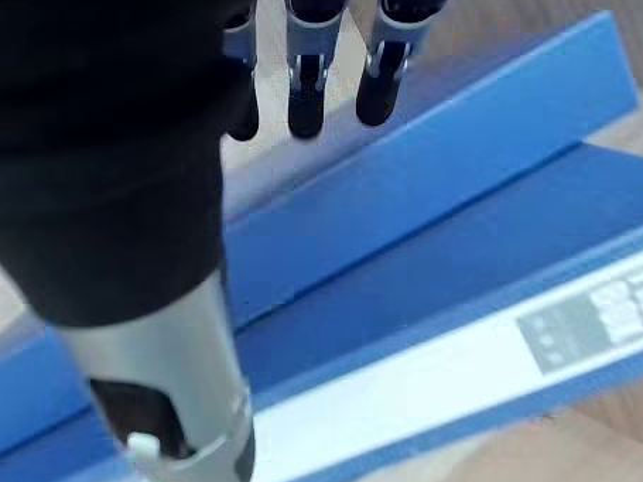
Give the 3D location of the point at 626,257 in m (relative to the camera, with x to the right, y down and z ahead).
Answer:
(0.076, 0.004, 0.120)

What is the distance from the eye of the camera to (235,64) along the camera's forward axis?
0.056m

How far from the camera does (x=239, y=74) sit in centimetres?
5.6

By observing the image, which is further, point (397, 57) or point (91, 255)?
point (397, 57)

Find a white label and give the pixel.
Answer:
(611, 314)

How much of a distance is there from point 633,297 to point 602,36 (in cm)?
9.0

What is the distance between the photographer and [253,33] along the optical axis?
0.136 meters

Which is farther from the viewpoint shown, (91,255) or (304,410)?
(304,410)

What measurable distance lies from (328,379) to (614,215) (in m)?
0.091

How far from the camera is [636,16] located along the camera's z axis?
0.278 metres

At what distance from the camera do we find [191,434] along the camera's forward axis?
6.7 cm

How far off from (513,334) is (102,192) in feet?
0.374

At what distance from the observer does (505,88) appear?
159 mm

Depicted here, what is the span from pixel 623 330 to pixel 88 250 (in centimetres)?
13.4

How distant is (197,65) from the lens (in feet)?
0.166

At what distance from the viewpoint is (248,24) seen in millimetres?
131

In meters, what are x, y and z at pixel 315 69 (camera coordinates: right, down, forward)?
(-0.002, -0.058, 0.143)
